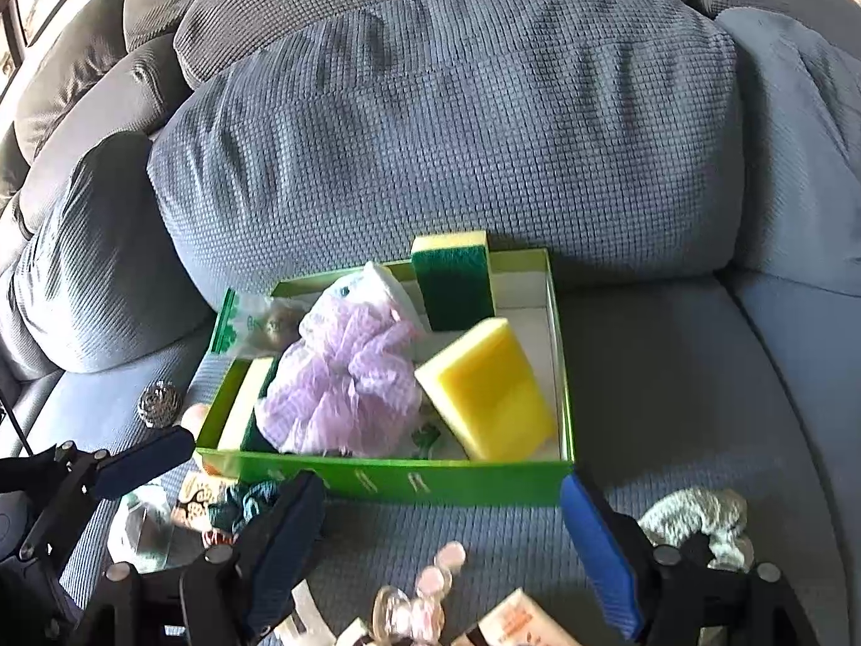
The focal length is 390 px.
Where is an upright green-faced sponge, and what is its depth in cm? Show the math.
Location: (453, 277)
Edges: (419, 285), (490, 278)
Size in the image = √((490 - 419)² + (285 - 278)²) = 71 px
Real size ≈ 6.2 cm
Depth = focal length · real size / size in the image = 390 · 6.2 / 71 = 34.1 cm
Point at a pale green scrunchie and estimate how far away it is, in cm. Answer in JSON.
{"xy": [701, 519], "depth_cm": 19.2}
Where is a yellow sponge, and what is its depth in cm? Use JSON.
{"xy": [487, 393], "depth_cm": 23.4}
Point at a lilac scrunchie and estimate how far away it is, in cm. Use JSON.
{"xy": [343, 387], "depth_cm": 24.8}
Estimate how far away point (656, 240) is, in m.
0.305
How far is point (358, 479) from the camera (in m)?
0.237
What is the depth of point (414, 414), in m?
0.246
